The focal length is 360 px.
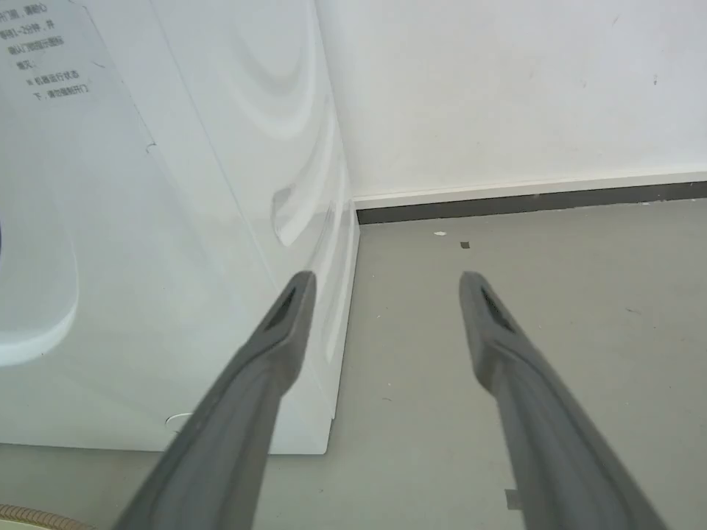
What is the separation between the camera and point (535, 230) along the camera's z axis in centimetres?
71.6

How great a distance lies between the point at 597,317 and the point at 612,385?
0.391ft

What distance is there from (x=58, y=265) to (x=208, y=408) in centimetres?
28.9

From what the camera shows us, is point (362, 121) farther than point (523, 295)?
Yes

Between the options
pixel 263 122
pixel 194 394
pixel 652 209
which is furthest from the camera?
pixel 652 209

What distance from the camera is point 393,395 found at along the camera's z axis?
51.3 centimetres

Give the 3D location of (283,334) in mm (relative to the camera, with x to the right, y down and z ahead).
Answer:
(-16, 16, 85)

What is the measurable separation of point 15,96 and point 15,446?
633 mm

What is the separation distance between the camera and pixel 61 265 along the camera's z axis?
0.28 m

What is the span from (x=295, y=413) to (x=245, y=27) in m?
0.36

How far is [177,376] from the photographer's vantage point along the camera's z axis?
338 mm

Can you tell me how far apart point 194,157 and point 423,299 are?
48.6 centimetres

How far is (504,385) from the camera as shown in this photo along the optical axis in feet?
0.26

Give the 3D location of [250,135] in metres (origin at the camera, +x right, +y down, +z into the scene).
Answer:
(-0.084, -0.105, 0.298)

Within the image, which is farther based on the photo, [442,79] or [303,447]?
[442,79]

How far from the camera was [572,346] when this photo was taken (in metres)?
0.51

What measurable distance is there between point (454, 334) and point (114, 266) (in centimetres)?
46.7

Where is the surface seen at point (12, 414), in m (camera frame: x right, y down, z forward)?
(-0.411, 0.180, 0.447)

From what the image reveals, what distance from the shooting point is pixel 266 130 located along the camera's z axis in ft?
1.09

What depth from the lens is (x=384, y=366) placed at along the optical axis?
1.811ft

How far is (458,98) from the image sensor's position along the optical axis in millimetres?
631

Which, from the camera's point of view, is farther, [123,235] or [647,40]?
[647,40]

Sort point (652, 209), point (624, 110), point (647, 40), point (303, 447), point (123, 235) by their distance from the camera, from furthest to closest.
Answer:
point (652, 209) → point (624, 110) → point (647, 40) → point (303, 447) → point (123, 235)
